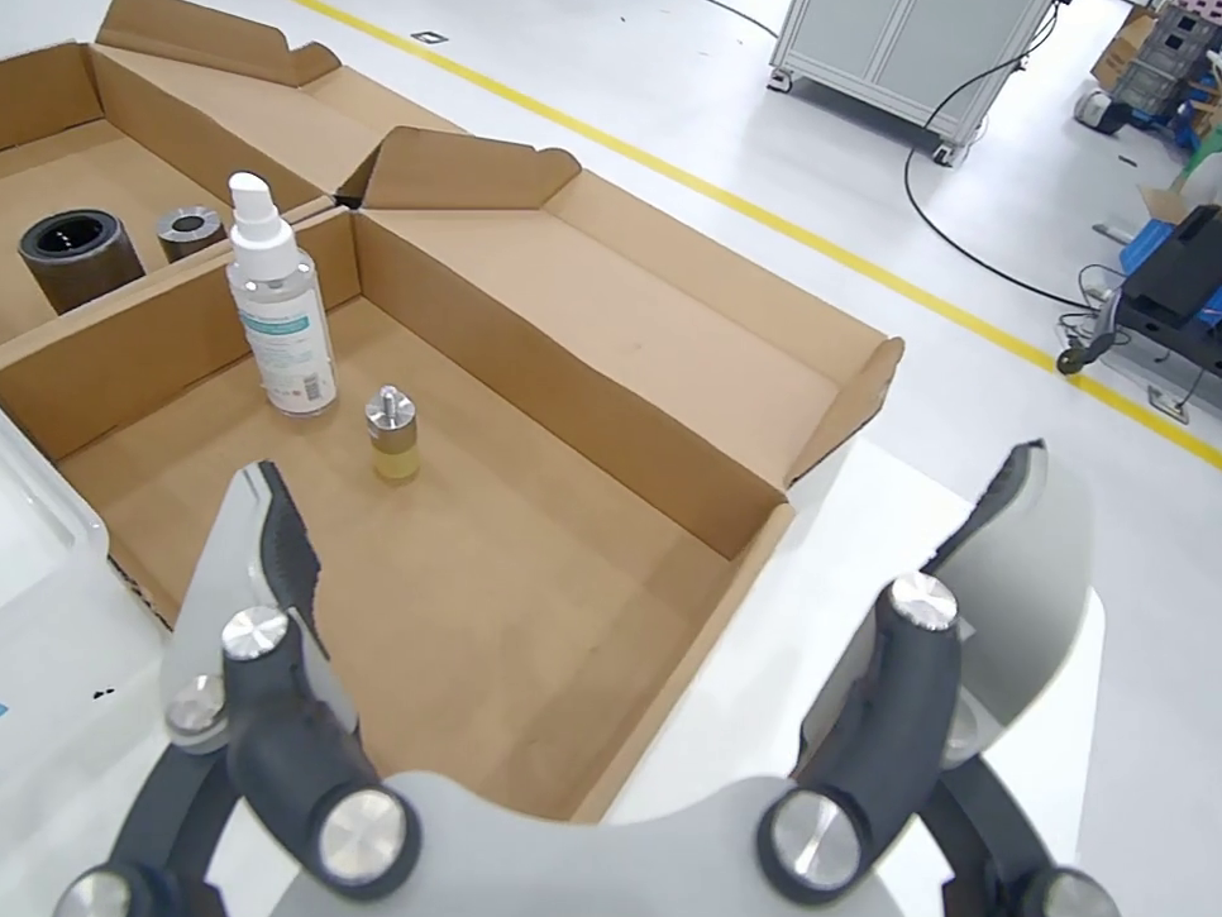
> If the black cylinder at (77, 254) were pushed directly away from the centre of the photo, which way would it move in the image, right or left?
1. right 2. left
2
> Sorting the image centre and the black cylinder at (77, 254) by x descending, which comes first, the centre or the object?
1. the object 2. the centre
2
